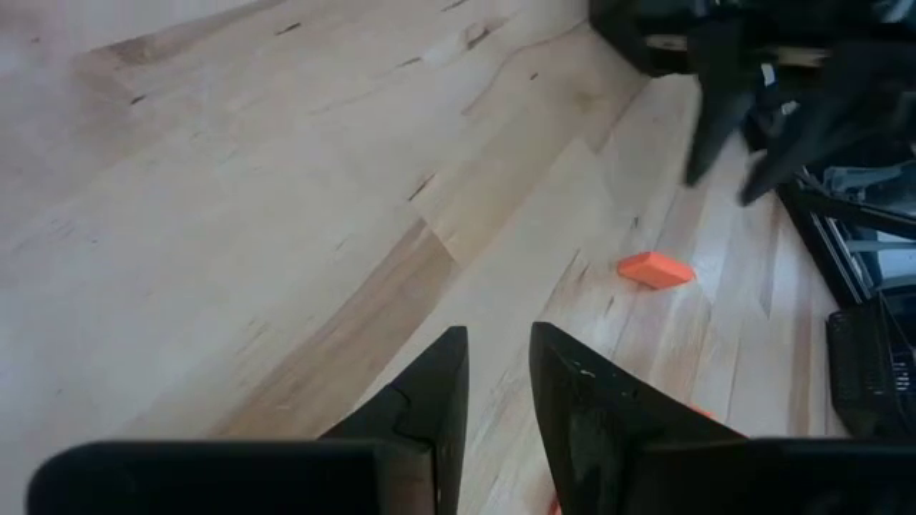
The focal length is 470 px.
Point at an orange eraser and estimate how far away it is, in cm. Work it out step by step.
Pixel: (647, 266)
Opposite edges: (625, 259), (686, 281)
Size in pixels = √((686 - 625)² + (281 - 259)²) = 65 px
Real size ≈ 4.2 cm
Distance from the camera = focal length · real size / size in pixels = 470 · 4.2 / 65 = 30.4 cm
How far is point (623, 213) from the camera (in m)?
0.307
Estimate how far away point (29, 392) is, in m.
0.107
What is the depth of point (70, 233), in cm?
11.9
